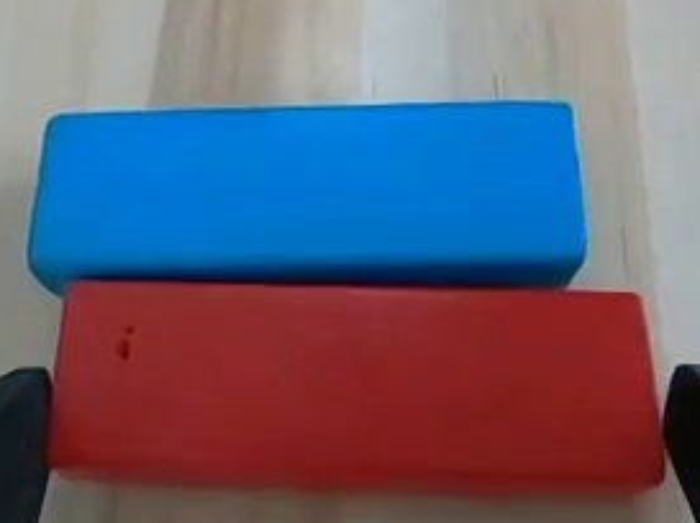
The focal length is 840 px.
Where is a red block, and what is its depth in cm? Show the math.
Location: (234, 385)
Edges: (56, 383), (656, 395)
Size in pixels = sqrt((656 - 56)^2 + (395 - 383)^2) = 600 px
Physical size: about 7.6 cm
Depth = focal length * physical size / size in pixels = 840 * 7.6 / 600 = 10.6 cm
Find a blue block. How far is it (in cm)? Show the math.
Location: (388, 193)
Edges: (36, 201), (579, 193)
Size in pixels = sqrt((579 - 36)^2 + (201 - 193)^2) = 543 px
Physical size: about 7.4 cm
Depth = focal length * physical size / size in pixels = 840 * 7.4 / 543 = 11.4 cm
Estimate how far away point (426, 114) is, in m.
0.117
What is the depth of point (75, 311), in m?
0.110
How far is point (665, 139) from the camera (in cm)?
13.0
